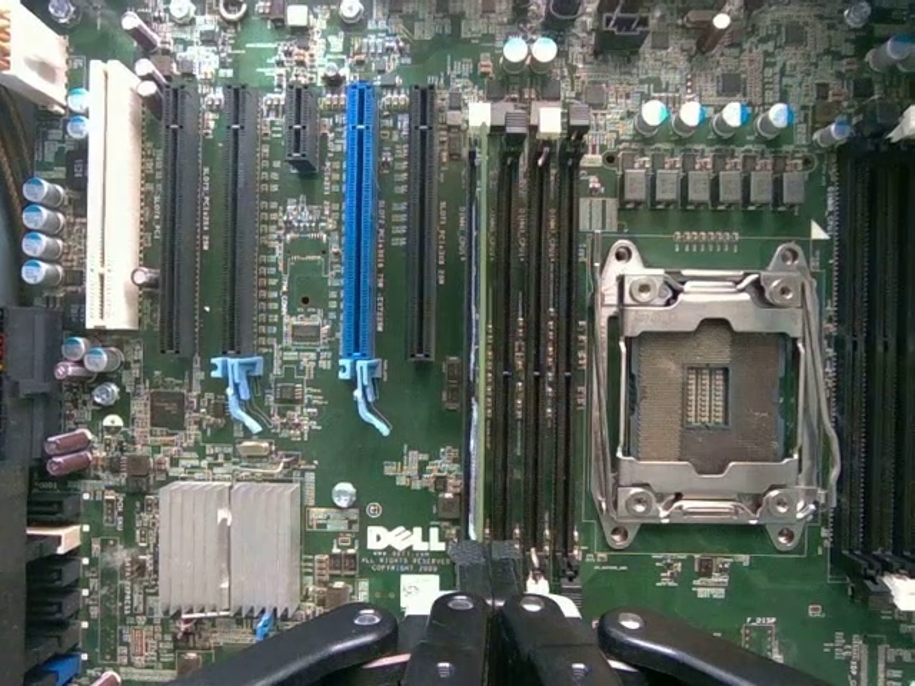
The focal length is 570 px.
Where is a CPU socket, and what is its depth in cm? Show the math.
Pixel: (704, 425)
Edge pixels: (706, 523), (708, 270)
Size in pixels = √((708 − 706)² + (523 − 270)²) = 253 px
Actual size ≈ 8.4 cm
Depth = focal length × actual size ÷ size in pixels = 570 × 8.4 ÷ 253 = 18.9 cm
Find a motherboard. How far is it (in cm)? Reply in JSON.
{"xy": [411, 292], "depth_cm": 18.8}
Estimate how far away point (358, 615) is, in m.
0.090
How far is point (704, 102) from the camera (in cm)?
19.0
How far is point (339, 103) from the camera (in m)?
0.192
